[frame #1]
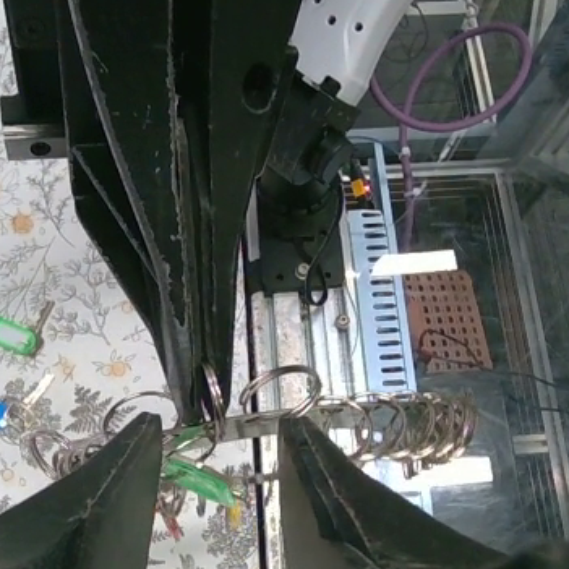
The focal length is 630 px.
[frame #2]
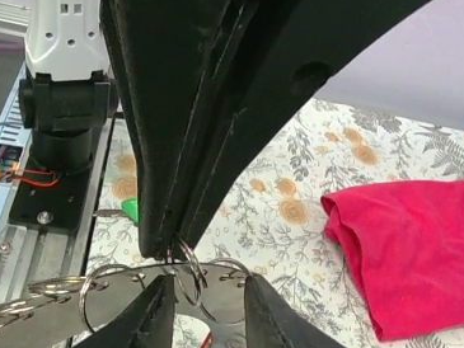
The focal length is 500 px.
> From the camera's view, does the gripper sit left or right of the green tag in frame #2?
right
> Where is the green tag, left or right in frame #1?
left
